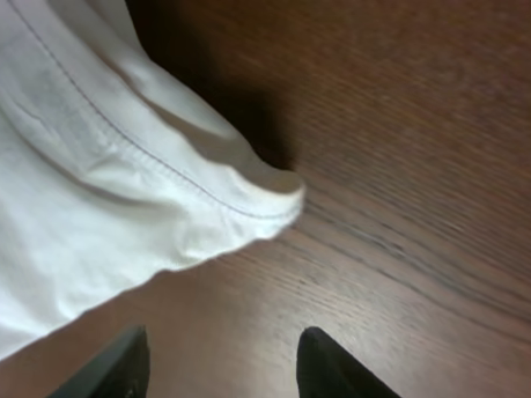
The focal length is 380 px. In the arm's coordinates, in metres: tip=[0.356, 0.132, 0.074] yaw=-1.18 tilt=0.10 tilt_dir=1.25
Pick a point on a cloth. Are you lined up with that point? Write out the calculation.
Cloth: pixel (59, 179)
Spot straight below the gripper: (235, 228)
Gap right in the picture ≈ -0.078 m
Gap up in the picture ≈ 0.019 m
Picture right, in the arm's axes = (cos(yaw), sin(yaw)) = (cos(-1.18), sin(-1.18)) = (0.381, -0.925)
Picture up, in the arm's axes = (-sin(yaw), cos(yaw)) = (0.925, 0.381)
Move = gap right · picture right + gap up · picture up = -0.078 · (0.381, -0.925) + 0.019 · (0.925, 0.381) = (-0.012, 0.079) m
New position = tip + move = (0.356, 0.132) + (-0.012, 0.079) = (0.344, 0.211) m
Distance to move = √((-0.012)² + 0.079²) = 0.080 m
Lined up (within 0.02 m)? 0.080 ≥ 0.02, so no
